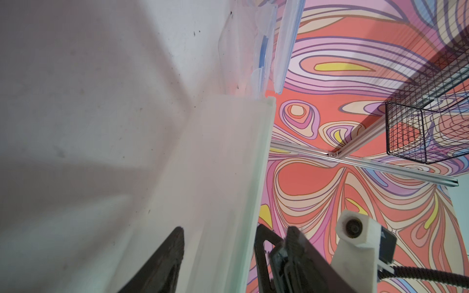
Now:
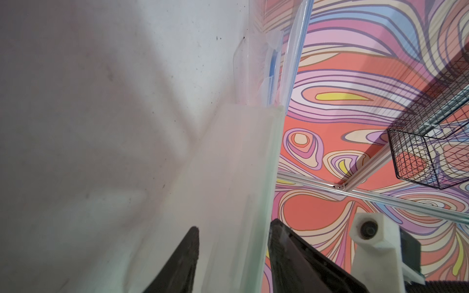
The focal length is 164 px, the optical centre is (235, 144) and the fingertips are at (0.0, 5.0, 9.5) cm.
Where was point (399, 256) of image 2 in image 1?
[376, 254]
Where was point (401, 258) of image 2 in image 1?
[378, 256]
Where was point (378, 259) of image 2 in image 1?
[357, 254]
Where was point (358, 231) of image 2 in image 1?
[344, 227]
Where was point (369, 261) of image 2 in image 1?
[350, 254]
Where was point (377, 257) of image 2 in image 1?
[358, 252]
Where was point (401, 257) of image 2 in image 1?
[378, 255]
